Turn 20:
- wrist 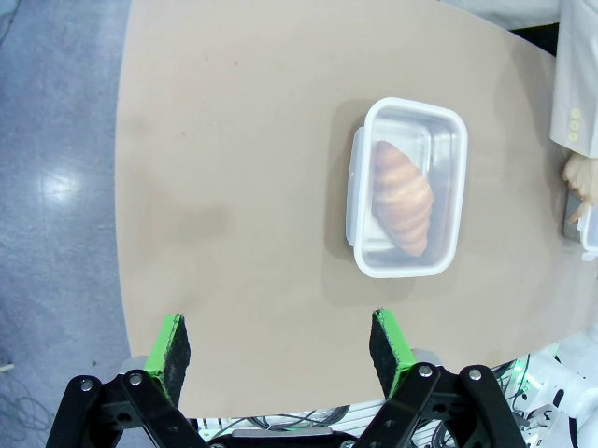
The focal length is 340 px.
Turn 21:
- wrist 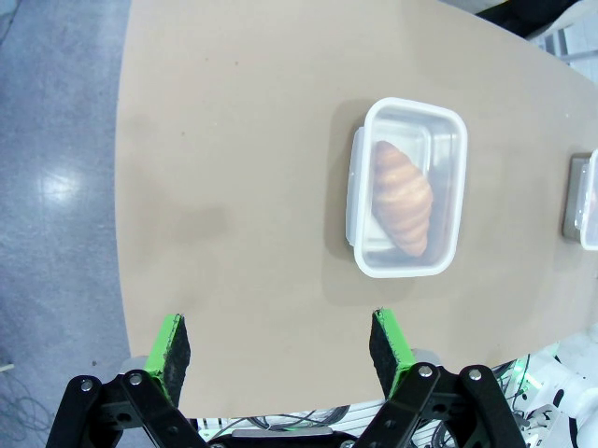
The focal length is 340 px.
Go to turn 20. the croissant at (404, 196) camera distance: 414 millimeters
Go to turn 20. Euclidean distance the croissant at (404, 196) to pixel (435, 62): 191 millimeters
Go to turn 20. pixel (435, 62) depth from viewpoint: 391 millimeters
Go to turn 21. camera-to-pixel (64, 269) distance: 1163 millimeters
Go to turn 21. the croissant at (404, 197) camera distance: 415 millimeters
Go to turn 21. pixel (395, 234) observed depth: 422 millimeters
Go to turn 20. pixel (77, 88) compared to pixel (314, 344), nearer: Pixel (314, 344)
